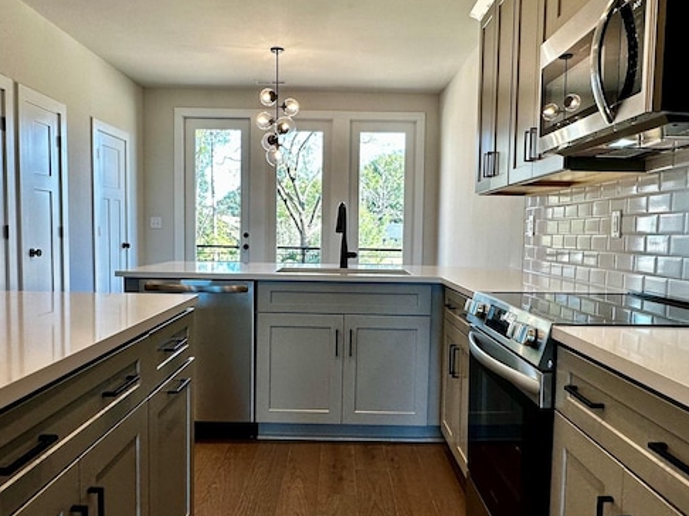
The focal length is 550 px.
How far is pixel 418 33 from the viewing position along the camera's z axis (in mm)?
3991

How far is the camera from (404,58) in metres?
4.59

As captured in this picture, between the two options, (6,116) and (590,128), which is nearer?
(590,128)

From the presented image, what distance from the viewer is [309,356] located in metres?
2.88

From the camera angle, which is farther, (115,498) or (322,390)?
(322,390)

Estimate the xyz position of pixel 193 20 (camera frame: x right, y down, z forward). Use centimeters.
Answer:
(-104, -163, 384)

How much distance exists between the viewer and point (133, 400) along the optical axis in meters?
1.31

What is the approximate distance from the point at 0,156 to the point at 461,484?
3.20 metres

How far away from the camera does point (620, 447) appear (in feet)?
3.32

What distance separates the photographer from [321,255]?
5833 millimetres

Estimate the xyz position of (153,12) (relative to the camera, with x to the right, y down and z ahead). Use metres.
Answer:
(-1.27, -1.64, 3.72)

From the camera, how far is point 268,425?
297cm

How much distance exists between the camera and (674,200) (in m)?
1.71

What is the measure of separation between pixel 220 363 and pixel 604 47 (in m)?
2.26

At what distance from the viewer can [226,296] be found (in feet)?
9.45

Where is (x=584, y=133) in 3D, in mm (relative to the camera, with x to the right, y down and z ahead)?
(688, -355, 1580)

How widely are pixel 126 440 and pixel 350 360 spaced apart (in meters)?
1.71

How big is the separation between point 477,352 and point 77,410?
4.33ft

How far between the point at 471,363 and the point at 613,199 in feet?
2.71

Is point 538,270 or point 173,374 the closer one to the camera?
point 173,374

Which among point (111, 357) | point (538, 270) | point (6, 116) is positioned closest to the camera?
point (111, 357)

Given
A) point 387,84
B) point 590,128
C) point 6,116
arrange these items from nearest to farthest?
1. point 590,128
2. point 6,116
3. point 387,84

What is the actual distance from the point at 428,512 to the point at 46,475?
65.9 inches
